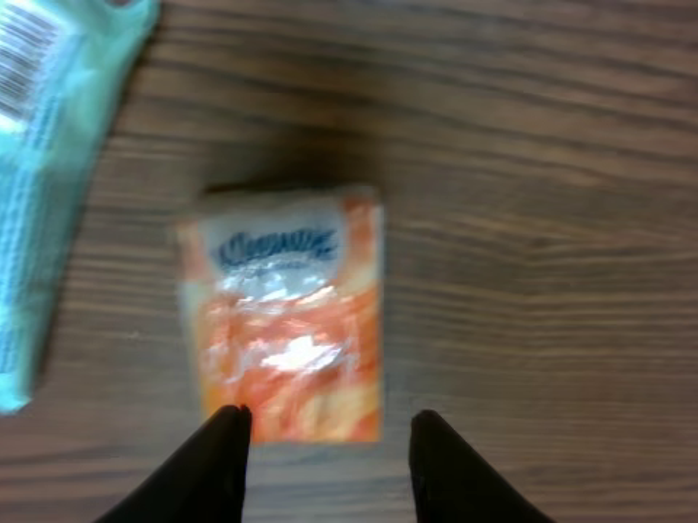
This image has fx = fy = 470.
Operator: How far from the camera would you say pixel [295, 182] is?
(A) 2 cm
(B) 14 cm
(C) 7 cm
(D) 3 cm
Robot: (B)
Operator: I need the actual distance from pixel [261, 70] to pixel [367, 31], not the on-screen one. A rough figure will do.
Robot: 3 cm
Operator: Please tell me the depth of pixel [500, 183] as seen from the camera.
(A) 48 cm
(B) 90 cm
(C) 14 cm
(D) 26 cm
Robot: (C)
Operator: what's the real distance pixel [47, 445] to pixel [295, 182]
(A) 14 cm
(B) 22 cm
Robot: (A)
Operator: what's the gap in depth from pixel [261, 70] to pixel [47, 445]
(A) 6 cm
(B) 4 cm
(C) 9 cm
Robot: (B)
Operator: Camera distance of pixel [146, 241]?
(A) 36 cm
(B) 14 cm
(C) 59 cm
(D) 23 cm
Robot: (B)
